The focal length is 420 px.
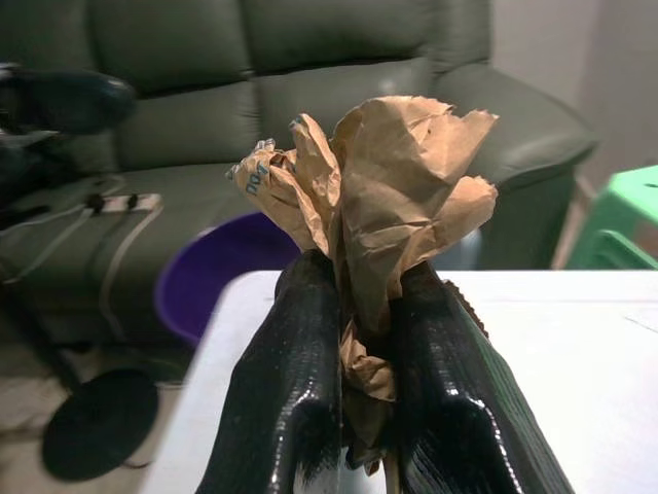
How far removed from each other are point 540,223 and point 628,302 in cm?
69.1

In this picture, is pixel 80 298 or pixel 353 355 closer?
pixel 353 355

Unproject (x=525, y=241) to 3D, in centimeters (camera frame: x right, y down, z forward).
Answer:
(42.3, 0.5, 88.1)

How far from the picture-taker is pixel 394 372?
0.224 ft

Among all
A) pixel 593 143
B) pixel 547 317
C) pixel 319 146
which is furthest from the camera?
pixel 593 143

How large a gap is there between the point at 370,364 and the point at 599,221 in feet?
2.39

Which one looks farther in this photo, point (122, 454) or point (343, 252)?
point (122, 454)

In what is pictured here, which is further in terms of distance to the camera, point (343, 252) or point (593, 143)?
point (593, 143)

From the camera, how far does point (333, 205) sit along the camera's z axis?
0.264 ft

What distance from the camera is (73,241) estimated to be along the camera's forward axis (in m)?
0.93

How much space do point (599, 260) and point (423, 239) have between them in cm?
74.7

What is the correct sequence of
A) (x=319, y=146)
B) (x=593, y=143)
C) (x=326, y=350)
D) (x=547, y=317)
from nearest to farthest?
(x=326, y=350)
(x=319, y=146)
(x=547, y=317)
(x=593, y=143)

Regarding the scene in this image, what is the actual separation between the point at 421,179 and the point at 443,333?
0.96 inches

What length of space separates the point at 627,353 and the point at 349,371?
209 mm

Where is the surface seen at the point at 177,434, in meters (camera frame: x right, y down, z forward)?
(-0.072, 0.095, 0.200)

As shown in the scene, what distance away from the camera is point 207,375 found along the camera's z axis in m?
0.23

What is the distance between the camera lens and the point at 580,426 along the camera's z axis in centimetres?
18.6

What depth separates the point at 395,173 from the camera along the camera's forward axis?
0.225ft

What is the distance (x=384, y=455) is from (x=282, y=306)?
3.2cm

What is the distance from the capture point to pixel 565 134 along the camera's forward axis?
33.44 inches

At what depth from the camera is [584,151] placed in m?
0.82

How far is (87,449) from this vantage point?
0.90 meters

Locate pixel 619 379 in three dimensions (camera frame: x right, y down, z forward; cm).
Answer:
(14.2, 6.8, 20.1)
